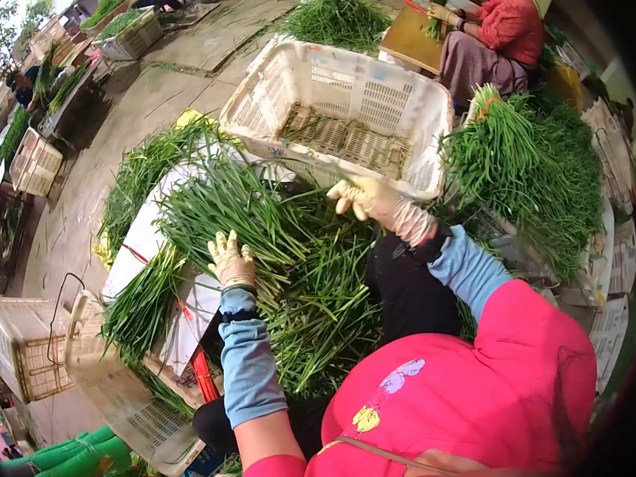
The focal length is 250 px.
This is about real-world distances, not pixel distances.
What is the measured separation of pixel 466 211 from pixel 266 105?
0.82 m

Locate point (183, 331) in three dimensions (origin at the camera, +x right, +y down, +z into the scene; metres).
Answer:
(-0.356, 0.263, 0.557)

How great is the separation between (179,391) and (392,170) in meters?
1.12

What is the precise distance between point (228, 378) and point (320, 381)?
1.012 feet

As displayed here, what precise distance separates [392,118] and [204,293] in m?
0.97

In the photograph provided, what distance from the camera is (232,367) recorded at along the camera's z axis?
0.34m

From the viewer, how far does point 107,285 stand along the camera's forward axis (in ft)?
1.90

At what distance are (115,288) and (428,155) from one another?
1.12m

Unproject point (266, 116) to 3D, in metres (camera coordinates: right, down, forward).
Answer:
(-0.193, -0.476, 0.856)

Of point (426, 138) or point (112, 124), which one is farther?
point (112, 124)

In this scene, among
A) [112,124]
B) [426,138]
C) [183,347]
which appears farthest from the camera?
[112,124]

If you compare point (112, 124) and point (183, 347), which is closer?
point (183, 347)

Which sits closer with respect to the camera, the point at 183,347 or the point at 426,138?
the point at 183,347

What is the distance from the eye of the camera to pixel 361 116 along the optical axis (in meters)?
0.99

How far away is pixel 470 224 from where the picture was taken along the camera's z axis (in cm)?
76.9

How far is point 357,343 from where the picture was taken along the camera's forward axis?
0.58 metres

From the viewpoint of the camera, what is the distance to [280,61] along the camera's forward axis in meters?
0.75

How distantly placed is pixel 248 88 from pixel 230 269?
0.61 m

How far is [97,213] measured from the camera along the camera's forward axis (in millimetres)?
932

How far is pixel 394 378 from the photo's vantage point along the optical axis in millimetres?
269

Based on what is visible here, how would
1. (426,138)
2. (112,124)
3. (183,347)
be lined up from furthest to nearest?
(112,124), (426,138), (183,347)

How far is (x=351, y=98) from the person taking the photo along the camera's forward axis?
0.91m

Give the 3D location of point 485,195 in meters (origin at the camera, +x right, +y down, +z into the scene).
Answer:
(0.472, -0.108, 0.555)
